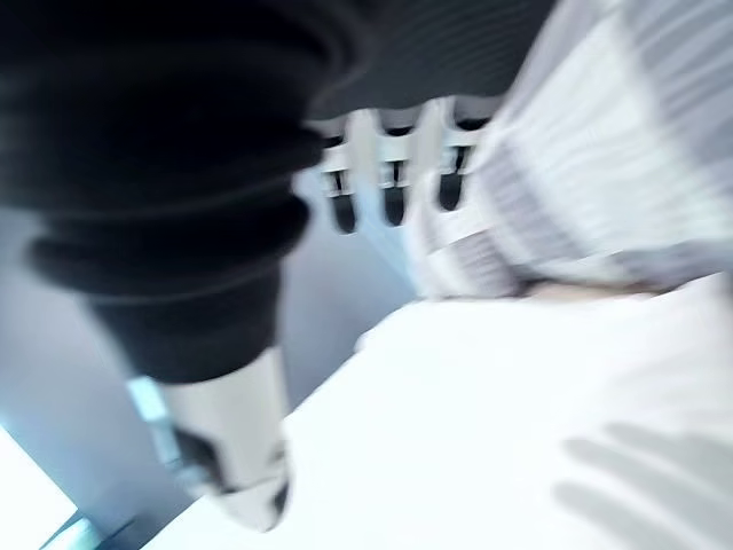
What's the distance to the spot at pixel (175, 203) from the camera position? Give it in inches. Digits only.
2.3
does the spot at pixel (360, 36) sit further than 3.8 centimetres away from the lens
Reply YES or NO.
YES
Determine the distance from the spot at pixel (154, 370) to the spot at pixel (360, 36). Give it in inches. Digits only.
3.2
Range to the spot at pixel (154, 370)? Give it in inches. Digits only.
3.3
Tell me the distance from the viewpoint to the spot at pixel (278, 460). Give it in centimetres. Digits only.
13.7
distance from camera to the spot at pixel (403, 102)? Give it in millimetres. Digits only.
96
